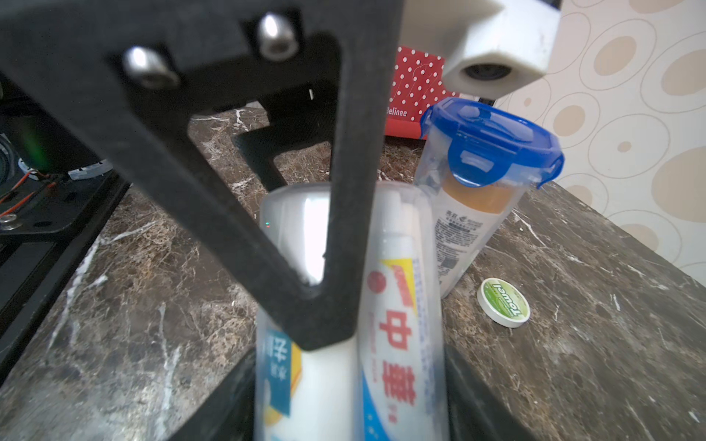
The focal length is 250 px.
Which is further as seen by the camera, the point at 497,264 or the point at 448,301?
the point at 497,264

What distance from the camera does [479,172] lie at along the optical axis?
0.14 metres

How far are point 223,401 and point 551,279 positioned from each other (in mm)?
348

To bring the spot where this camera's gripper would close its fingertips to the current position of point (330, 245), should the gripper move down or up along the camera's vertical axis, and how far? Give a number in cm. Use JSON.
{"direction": "up", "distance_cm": 4.5}

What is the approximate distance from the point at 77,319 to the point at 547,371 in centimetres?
35.2

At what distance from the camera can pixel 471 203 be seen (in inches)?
6.36

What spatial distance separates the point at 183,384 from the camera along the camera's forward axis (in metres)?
0.15

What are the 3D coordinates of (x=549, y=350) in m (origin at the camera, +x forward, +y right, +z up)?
(0.217, 0.174, -0.108)

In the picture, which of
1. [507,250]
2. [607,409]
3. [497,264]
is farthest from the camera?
[507,250]

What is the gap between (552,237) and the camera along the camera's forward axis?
353 mm

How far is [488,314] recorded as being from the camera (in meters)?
0.23

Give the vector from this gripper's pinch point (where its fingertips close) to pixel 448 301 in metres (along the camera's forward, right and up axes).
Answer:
(0.140, 0.092, -0.023)

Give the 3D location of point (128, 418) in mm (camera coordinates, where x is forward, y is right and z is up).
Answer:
(136, -123, -103)

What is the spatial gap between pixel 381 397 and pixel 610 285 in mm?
387

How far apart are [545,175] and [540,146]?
0.02 meters

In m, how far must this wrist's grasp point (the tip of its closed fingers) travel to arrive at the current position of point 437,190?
0.12

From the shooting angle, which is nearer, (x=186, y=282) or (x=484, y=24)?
(x=484, y=24)

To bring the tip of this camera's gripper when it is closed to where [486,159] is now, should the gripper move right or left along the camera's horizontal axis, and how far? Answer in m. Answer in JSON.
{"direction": "right", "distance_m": 0.074}

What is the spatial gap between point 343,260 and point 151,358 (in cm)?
17.7

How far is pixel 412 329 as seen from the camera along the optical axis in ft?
0.23

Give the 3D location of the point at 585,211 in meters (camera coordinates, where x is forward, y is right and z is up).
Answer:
(0.435, 0.413, 0.013)

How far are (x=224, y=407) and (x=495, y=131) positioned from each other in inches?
6.90

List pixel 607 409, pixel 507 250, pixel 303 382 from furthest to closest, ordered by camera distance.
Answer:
pixel 507 250
pixel 607 409
pixel 303 382

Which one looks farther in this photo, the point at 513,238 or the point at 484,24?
the point at 513,238

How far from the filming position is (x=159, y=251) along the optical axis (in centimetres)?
21.5

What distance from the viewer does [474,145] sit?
0.455 feet

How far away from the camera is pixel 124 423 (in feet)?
0.44
